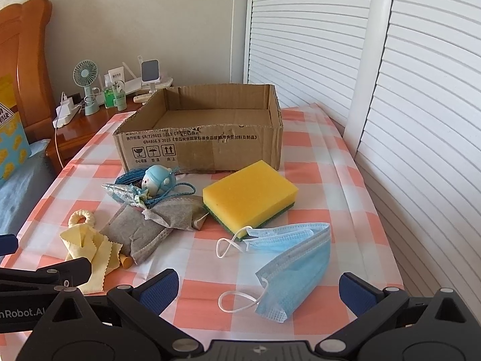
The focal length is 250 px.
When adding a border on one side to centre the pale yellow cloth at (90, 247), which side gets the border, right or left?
left
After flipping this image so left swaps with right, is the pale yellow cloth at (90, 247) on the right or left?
right
